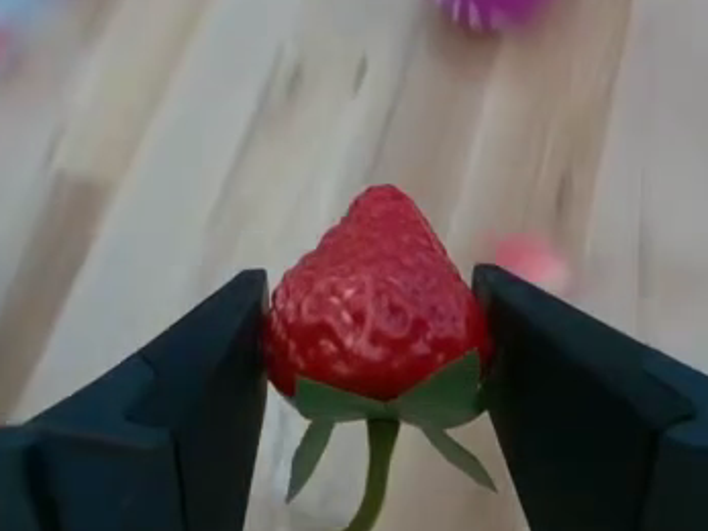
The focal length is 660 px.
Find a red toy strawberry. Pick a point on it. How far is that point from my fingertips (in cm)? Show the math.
Where the fingertips would meet: at (367, 298), depth ≈ 11.0 cm
Red toy strawberry: at (374, 327), depth ≈ 8.3 cm
Ahead = object depth − fingertip depth = 8.3 − 11.0 = -2.7 cm
Right of the fingertips ≈ -0.2 cm
Down from the fingertips ≈ -0.1 cm
Total distance = √(ahead² + right² + down²) = √((-2.7)² + (-0.2)² + (-0.1)²) = 2.7 cm
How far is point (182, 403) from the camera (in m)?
0.063
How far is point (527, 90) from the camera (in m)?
0.246
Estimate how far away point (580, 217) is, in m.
0.222
